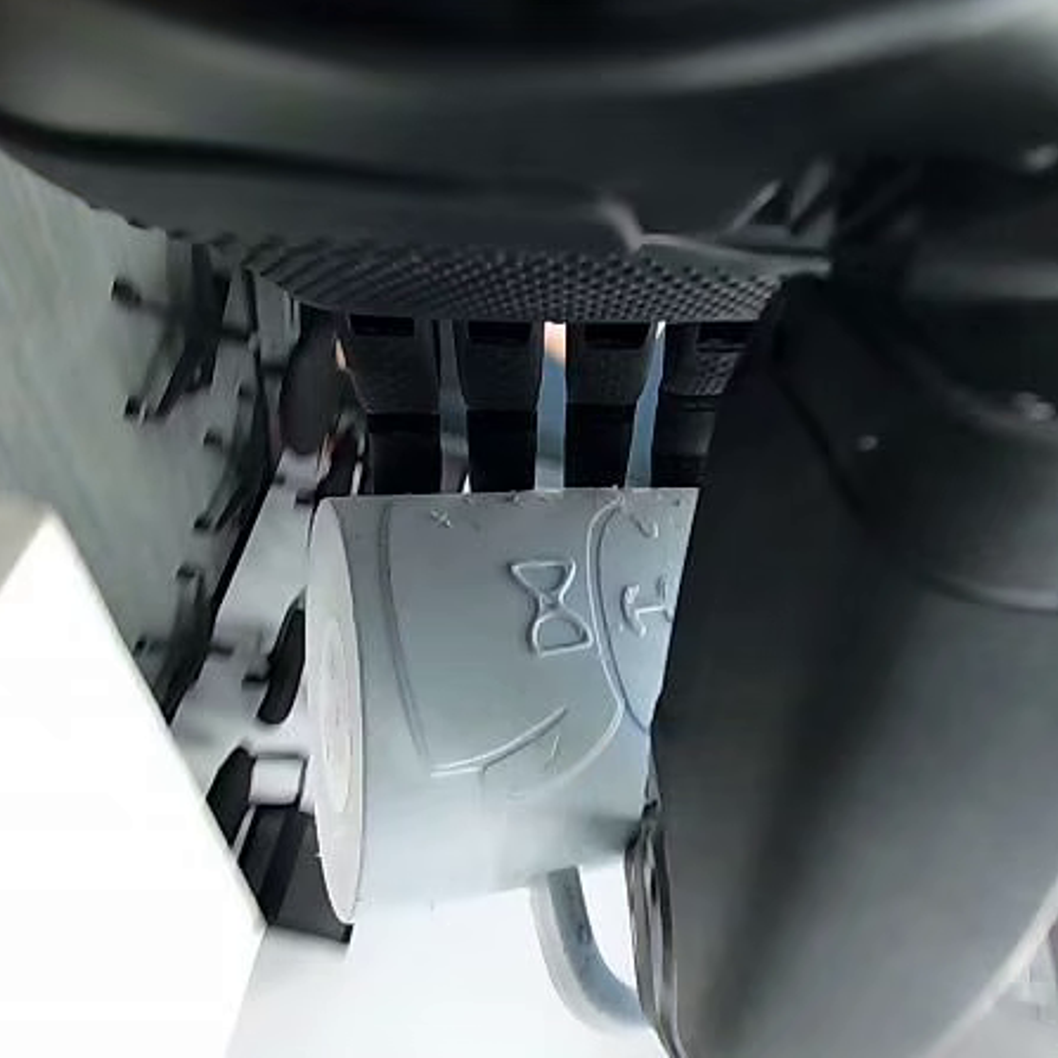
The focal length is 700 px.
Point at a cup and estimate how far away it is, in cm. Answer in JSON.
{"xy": [476, 727], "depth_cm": 10.1}
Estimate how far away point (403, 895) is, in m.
0.104
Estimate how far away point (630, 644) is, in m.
0.109
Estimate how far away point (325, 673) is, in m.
0.116
